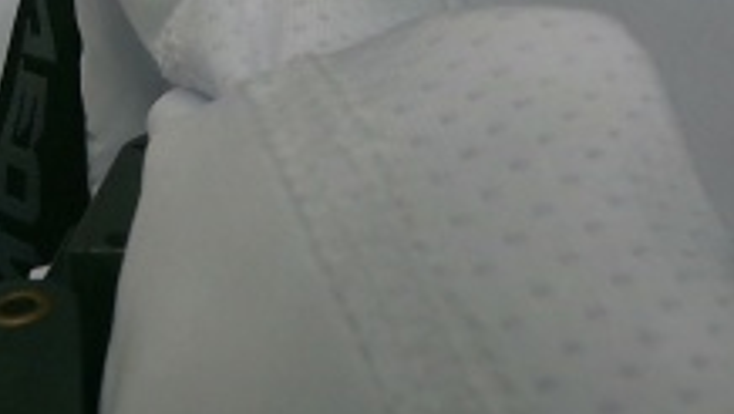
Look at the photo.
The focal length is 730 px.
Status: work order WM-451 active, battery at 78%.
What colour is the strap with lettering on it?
The strap is black with grey lettering.
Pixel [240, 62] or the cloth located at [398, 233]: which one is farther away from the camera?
I'd go with pixel [240, 62].
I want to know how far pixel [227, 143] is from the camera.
Its depth is about 7.7 cm.
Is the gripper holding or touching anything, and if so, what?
It appears to be touching or very close to a pale fabric item with small holes, though the contact itself isn't clear.
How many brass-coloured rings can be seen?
Just one
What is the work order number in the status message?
WM-451
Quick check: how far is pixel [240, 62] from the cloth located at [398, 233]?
It's about 3.8 cm.
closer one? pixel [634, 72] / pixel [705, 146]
Going with pixel [634, 72].
